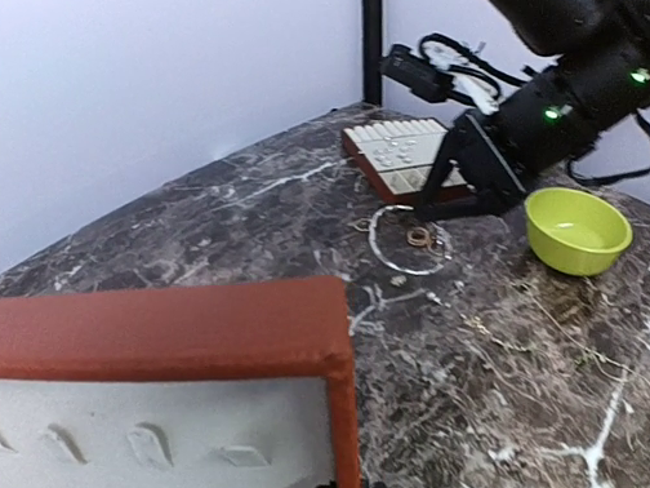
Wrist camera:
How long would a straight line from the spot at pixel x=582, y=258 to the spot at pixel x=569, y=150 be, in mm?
about 160 mm
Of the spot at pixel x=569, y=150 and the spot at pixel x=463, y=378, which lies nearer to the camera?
the spot at pixel x=569, y=150
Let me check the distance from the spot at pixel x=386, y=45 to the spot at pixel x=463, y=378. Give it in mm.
about 691 mm
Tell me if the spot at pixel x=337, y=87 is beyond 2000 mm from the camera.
nope
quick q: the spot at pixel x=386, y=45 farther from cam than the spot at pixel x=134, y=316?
yep
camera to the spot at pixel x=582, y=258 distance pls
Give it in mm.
about 356 mm
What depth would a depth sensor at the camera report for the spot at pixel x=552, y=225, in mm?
about 425 mm
